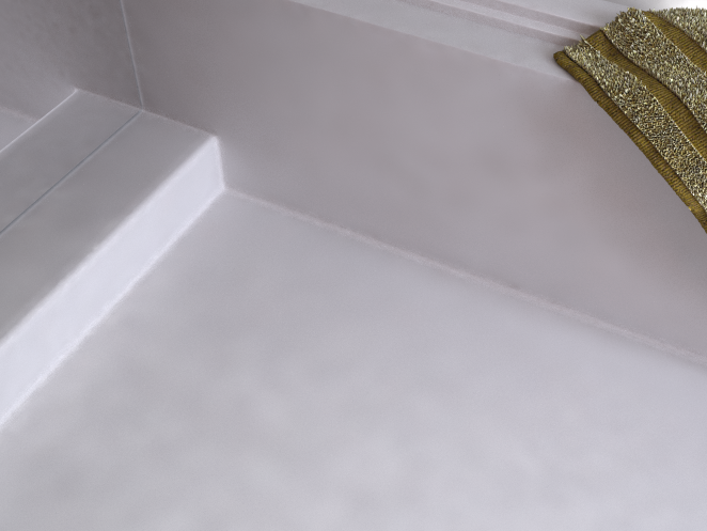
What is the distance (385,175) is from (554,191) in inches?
12.0

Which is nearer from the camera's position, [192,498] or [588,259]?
[192,498]

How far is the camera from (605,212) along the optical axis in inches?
56.2

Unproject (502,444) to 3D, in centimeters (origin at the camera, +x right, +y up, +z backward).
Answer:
(22, -27, -142)

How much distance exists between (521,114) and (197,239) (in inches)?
26.1

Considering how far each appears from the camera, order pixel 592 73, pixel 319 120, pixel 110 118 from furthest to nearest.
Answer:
pixel 110 118 → pixel 319 120 → pixel 592 73

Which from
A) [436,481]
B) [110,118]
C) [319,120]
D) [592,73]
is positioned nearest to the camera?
[592,73]

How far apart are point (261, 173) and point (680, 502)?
3.01 ft

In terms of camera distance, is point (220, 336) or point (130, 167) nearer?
point (220, 336)

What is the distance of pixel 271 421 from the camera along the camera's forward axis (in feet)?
4.79

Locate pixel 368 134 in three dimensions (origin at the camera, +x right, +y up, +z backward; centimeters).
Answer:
(3, 22, -156)

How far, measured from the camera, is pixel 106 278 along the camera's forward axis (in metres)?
1.59

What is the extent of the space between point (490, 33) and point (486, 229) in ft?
1.11

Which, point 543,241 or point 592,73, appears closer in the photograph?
point 592,73

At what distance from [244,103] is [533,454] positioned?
0.77m

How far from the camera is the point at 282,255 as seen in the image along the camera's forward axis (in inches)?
67.2

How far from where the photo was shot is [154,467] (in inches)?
55.4

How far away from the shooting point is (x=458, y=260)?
5.43 feet

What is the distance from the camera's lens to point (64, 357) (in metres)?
1.55

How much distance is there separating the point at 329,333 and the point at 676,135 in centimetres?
65

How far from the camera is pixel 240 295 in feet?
5.38

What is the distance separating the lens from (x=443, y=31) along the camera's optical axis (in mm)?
1392

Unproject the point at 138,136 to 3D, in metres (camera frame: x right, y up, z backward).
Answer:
(-0.39, 0.24, -1.75)
